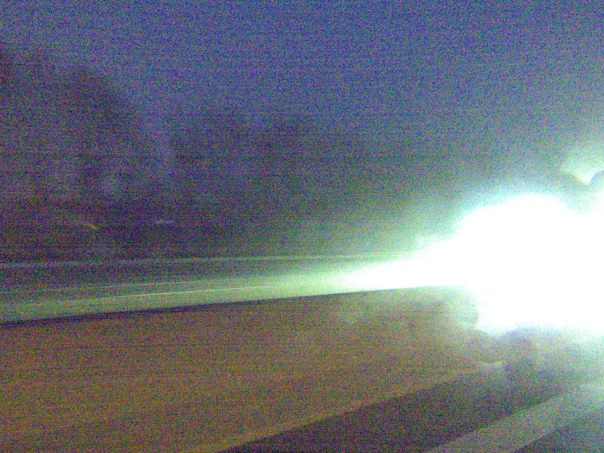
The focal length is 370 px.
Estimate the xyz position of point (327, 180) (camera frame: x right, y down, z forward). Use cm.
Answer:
(335, -575, 4860)

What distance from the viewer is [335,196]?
2036 inches

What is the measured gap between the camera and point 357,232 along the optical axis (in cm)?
4653

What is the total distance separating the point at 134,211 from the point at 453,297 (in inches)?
1365

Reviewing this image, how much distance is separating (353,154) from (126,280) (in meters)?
39.3

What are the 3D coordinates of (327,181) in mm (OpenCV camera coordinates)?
(3355, -5609, 48557)

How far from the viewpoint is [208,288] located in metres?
14.1

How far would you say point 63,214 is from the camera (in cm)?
3017

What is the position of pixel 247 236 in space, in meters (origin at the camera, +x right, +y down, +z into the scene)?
(-5.51, 0.98, 37.14)

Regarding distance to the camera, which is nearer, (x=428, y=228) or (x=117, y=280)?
(x=117, y=280)

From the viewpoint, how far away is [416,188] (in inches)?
2129

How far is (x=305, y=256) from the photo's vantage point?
3569 centimetres

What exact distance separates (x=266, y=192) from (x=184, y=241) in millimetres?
11575

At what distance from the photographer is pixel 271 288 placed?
43.8ft

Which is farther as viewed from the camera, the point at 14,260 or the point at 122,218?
the point at 122,218

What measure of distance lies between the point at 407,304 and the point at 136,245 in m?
30.0

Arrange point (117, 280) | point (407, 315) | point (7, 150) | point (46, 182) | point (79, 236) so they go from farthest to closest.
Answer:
point (7, 150) > point (46, 182) > point (79, 236) > point (117, 280) > point (407, 315)

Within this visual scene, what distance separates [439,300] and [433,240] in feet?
165

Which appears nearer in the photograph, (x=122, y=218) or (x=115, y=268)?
(x=115, y=268)

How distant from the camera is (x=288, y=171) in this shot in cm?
4123

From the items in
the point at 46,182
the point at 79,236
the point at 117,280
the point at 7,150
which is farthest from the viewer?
the point at 7,150

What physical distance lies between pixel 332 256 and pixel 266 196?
383 inches

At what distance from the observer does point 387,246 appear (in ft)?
152
